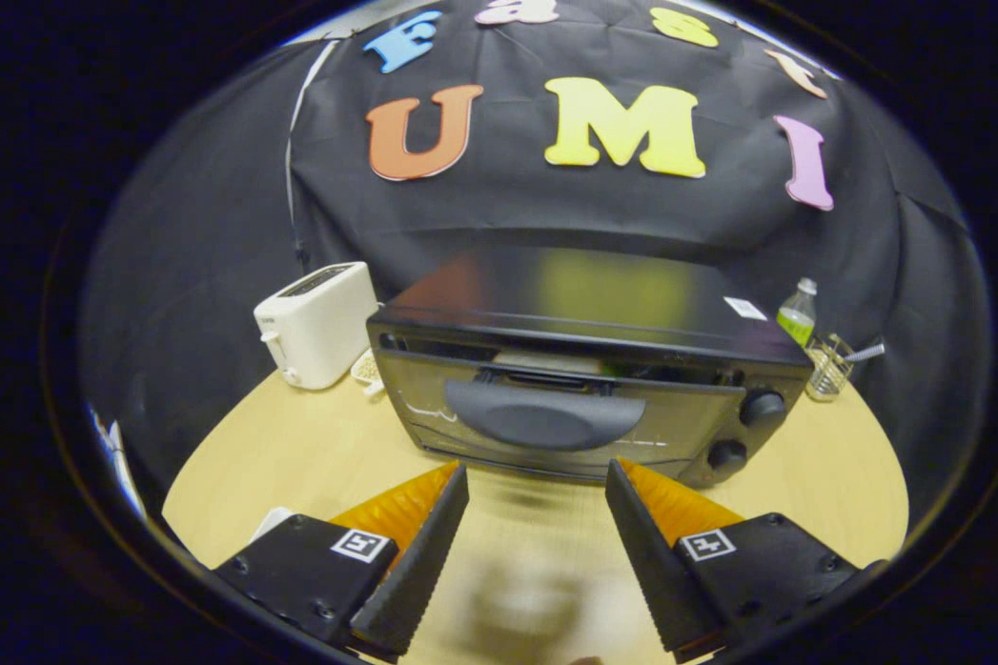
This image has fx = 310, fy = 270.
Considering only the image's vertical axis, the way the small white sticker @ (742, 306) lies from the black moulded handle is up.
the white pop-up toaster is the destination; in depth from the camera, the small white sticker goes farther
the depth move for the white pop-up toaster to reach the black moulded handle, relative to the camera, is closer
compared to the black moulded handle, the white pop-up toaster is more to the left in this shot.
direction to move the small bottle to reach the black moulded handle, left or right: left
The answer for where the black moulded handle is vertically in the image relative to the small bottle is down.
